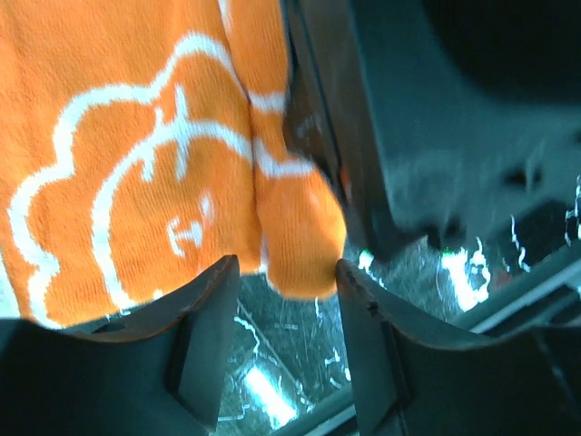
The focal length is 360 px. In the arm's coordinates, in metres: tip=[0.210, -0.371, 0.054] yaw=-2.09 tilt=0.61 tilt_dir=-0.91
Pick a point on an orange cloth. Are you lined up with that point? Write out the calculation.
Orange cloth: pixel (148, 168)
Where the gripper would land if it went straight down: (286, 265)
Gap right in the picture ≈ -0.055 m
Gap up in the picture ≈ 0.039 m
Picture right, in the arm's axes = (cos(yaw), sin(yaw)) = (cos(-2.09), sin(-2.09)) = (-0.496, -0.868)
Picture up, in the arm's axes = (-sin(yaw), cos(yaw)) = (0.868, -0.496)
Move = gap right · picture right + gap up · picture up = -0.055 · (-0.496, -0.868) + 0.039 · (0.868, -0.496) = (0.061, 0.028) m
Goal = tip + move = (0.210, -0.371) + (0.061, 0.028) = (0.271, -0.343) m
Distance to move = √(0.061² + 0.028²) = 0.067 m
Lined up (within 0.02 m)? 0.067 ≥ 0.02, so no
